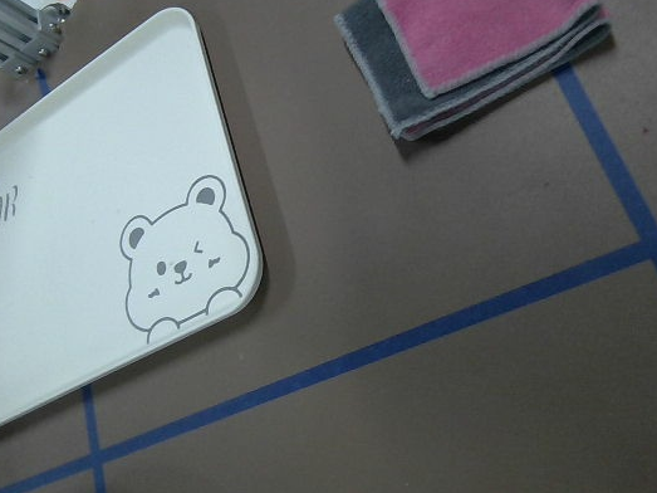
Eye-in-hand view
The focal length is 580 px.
### Depth reading at pixel (481, 317)? Report lengths in centimetres. Just the number.
31.7

### Say how far pixel (8, 372) is from pixel (254, 487). Report lengths in centimetres. Just the number.
26.2

### Could you estimate how far pixel (313, 429) is from the camera? Report lengths in centimetres. Just the number.
34.9

### Which of pixel (254, 487) and pixel (8, 372) is at the greater distance from the camera?
pixel (8, 372)

### Pixel (416, 482) — depth? Report lengths in centimetres. Just the number.
31.4

